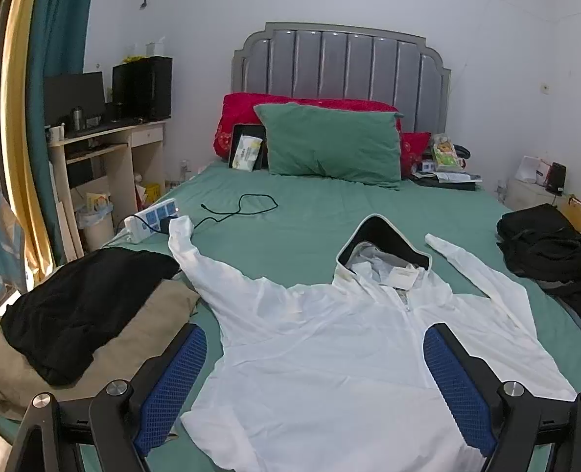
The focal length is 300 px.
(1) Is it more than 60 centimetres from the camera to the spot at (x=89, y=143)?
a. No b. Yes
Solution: b
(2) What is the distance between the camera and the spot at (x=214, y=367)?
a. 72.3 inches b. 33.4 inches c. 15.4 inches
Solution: c
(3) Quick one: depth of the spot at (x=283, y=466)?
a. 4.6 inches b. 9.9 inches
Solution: b
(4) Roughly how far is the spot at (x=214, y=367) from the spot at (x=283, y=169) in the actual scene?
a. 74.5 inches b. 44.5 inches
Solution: b
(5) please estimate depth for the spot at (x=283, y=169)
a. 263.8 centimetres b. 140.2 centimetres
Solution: b
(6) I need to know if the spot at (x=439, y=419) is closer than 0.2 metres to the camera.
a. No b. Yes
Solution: a
